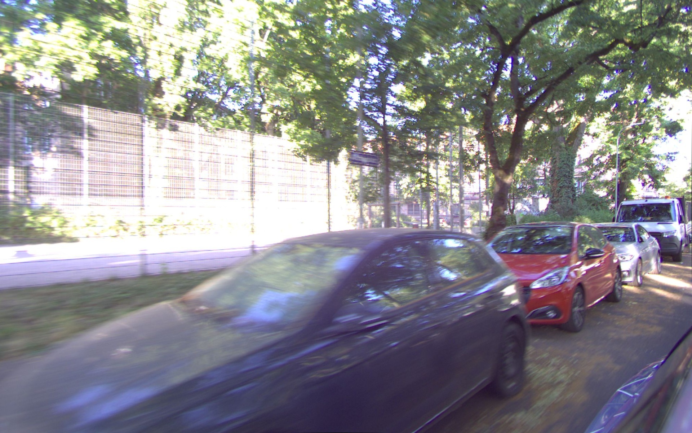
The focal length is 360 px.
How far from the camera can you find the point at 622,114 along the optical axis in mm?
32531

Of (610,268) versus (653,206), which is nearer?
(610,268)

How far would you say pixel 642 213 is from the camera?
14.6 metres

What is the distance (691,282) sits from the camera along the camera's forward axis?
8082mm

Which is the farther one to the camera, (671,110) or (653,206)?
(671,110)

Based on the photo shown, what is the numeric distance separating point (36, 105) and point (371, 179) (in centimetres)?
760

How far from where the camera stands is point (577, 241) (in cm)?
537

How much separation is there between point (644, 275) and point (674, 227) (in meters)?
6.50

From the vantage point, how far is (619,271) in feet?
21.6

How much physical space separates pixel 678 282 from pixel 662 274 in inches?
57.2

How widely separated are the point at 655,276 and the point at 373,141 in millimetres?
7882

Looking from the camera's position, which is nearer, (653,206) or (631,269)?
(631,269)

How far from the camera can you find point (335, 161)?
351 inches

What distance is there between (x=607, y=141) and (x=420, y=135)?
2737 cm

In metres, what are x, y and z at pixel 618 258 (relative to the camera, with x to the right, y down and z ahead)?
(5.10, 0.81, 6.59)

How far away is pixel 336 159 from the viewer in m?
8.92

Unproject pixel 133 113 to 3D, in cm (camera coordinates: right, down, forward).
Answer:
(-438, -199, 752)

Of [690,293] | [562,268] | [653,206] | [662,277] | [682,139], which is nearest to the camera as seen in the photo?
[562,268]

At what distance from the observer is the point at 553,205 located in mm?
23213

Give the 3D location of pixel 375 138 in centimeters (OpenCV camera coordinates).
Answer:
(83, -175, 874)

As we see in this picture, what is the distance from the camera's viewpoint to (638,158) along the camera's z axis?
1068 inches

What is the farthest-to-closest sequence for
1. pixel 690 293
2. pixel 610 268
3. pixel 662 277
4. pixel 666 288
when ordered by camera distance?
pixel 662 277 → pixel 666 288 → pixel 690 293 → pixel 610 268

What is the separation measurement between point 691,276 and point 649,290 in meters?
2.84
